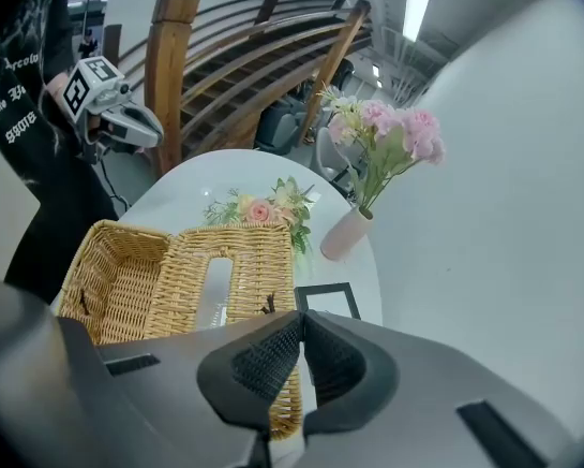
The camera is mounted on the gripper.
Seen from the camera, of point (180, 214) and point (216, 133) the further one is point (216, 133).
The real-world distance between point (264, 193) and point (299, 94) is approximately 257.1cm.
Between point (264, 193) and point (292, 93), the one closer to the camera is point (264, 193).
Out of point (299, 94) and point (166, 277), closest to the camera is point (166, 277).
